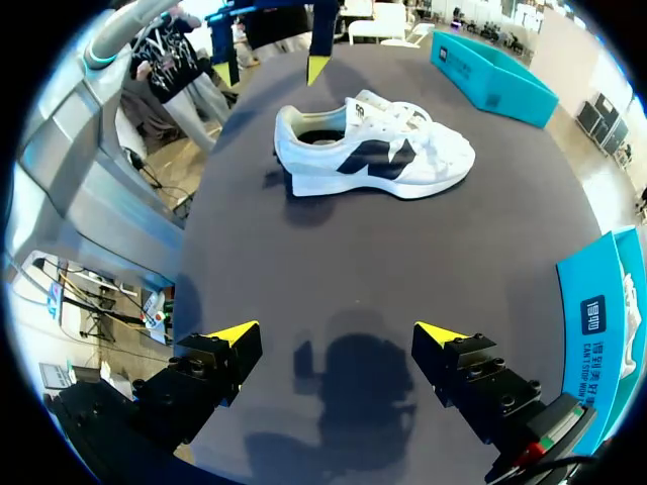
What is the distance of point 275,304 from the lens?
250mm

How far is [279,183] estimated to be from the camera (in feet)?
1.04

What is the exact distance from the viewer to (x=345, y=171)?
0.832 ft

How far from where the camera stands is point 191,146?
166.0 centimetres

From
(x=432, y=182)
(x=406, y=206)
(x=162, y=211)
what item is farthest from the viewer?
(x=162, y=211)

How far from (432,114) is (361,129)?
0.28m

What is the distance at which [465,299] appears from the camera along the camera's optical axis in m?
0.23

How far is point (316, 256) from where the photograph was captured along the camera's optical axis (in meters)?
0.27

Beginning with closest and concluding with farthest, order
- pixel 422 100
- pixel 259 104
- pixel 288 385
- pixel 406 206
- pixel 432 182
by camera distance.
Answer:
pixel 288 385 → pixel 432 182 → pixel 406 206 → pixel 422 100 → pixel 259 104

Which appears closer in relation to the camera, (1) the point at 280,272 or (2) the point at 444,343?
(2) the point at 444,343

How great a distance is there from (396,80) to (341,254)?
510 mm

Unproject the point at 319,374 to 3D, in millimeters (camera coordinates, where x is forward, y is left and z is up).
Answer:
(215, 20, -146)

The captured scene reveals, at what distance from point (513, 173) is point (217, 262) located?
0.54m

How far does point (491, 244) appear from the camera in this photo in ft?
0.81

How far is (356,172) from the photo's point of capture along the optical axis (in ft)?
0.84

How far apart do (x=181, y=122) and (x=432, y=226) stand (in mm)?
1660

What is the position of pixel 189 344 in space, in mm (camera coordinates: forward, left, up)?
(64, 59, -38)

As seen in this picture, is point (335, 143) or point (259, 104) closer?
point (335, 143)

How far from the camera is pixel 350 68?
47.1 centimetres

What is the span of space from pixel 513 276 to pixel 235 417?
436mm

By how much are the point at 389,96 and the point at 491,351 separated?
51.3cm

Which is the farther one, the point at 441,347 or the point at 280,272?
the point at 280,272

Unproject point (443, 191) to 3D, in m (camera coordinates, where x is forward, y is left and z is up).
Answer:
(0.284, -0.159, 0.086)
